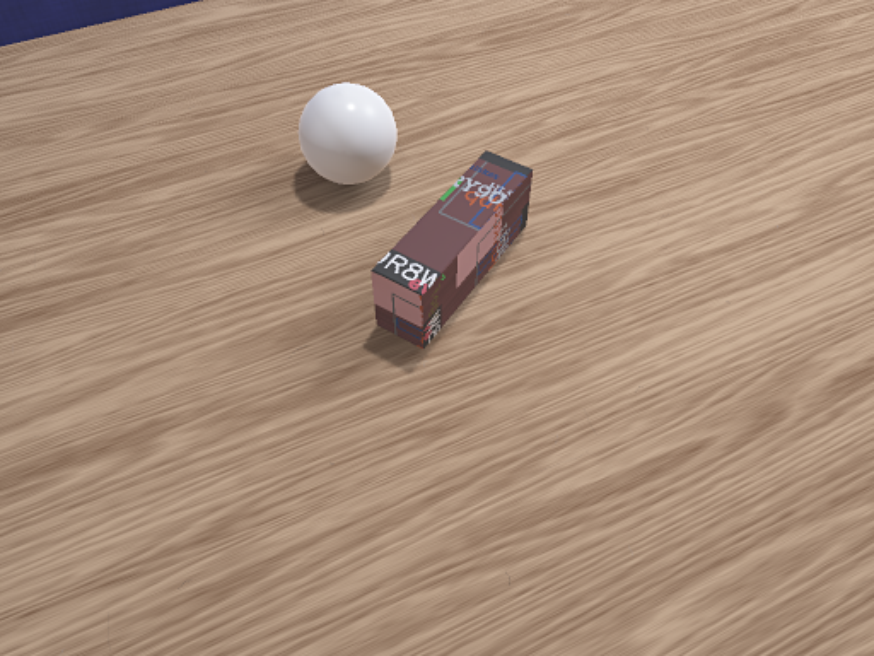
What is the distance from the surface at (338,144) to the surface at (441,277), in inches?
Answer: 5 in
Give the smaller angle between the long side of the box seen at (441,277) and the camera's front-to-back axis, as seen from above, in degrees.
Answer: 34 degrees
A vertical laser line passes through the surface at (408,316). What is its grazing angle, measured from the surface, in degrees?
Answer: 0 degrees
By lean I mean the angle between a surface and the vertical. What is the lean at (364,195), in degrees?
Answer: 90 degrees
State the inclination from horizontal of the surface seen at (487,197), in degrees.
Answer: 0 degrees
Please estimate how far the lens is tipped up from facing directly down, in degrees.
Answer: 38 degrees
